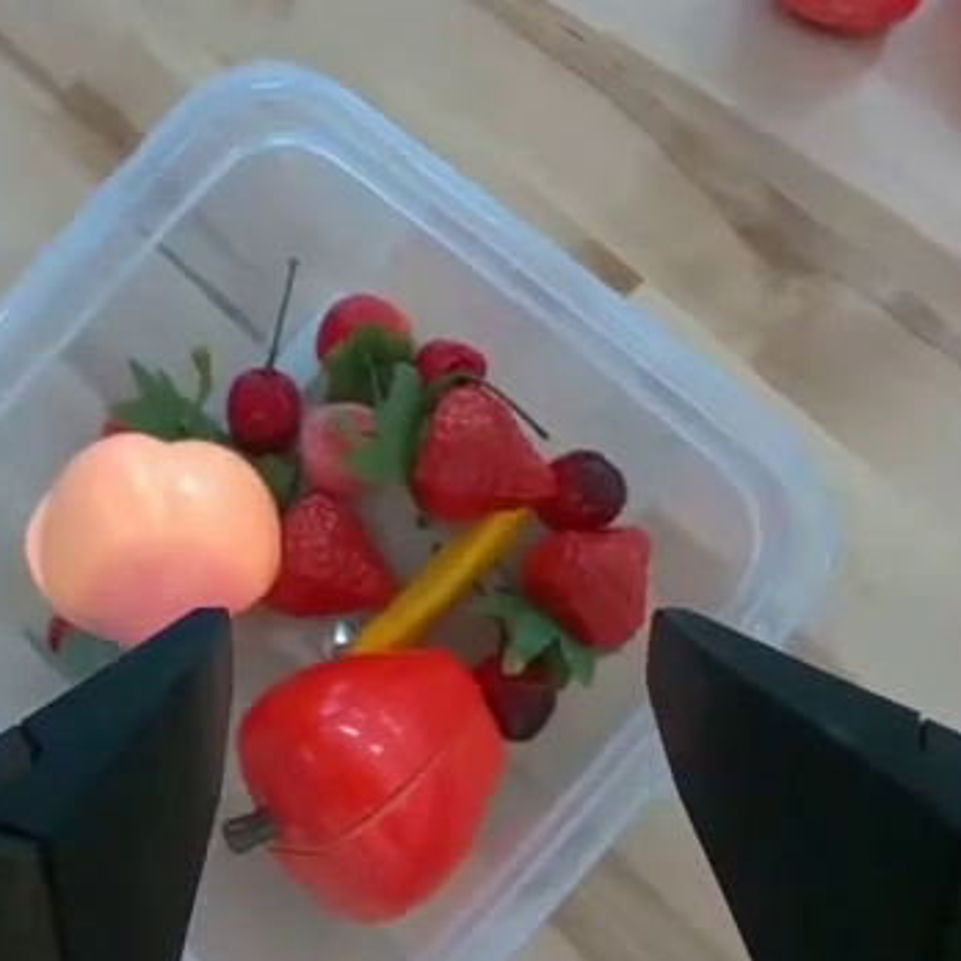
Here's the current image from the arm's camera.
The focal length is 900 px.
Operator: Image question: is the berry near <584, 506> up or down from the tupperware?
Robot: Down
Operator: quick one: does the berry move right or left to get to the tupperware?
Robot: Left
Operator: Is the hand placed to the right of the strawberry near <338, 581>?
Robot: Yes
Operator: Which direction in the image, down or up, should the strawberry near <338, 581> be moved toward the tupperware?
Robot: Up
